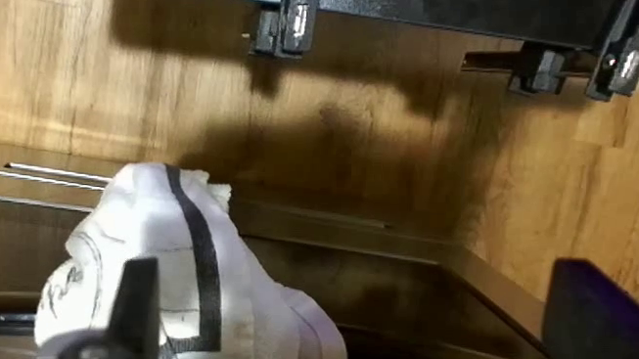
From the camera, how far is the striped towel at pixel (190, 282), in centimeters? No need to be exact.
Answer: 39
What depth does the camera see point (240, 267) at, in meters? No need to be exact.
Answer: 0.41
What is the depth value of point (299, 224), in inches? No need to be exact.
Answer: 39
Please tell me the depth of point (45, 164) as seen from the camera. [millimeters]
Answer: 1036
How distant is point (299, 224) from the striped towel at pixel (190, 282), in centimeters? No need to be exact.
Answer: 60
